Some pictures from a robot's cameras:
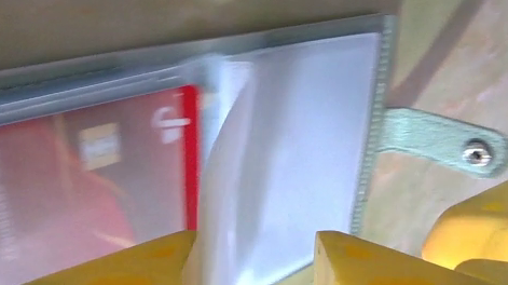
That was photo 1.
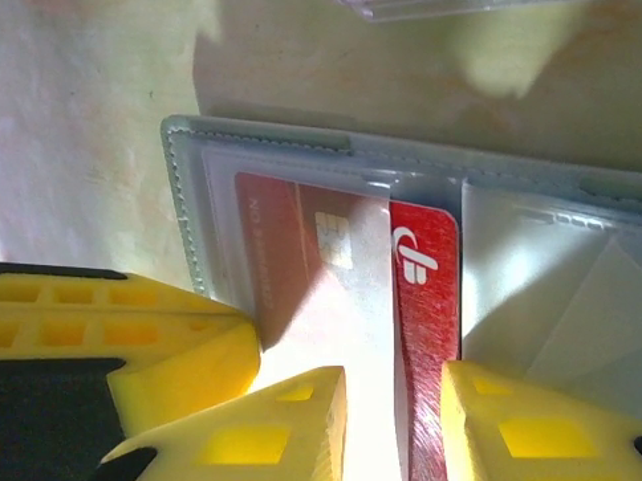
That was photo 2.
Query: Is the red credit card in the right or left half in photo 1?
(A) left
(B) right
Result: (A)
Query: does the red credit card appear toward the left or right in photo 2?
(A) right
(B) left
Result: (A)
